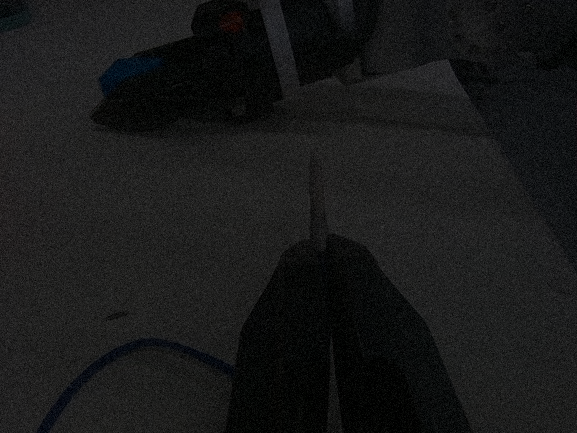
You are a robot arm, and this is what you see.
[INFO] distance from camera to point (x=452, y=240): 148 mm
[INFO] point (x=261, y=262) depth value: 135 mm
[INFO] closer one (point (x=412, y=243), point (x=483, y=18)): point (x=412, y=243)
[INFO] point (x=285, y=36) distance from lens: 173 mm
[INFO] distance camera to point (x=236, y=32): 171 mm
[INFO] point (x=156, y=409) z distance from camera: 97 mm
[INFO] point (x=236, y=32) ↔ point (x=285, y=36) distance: 24 mm
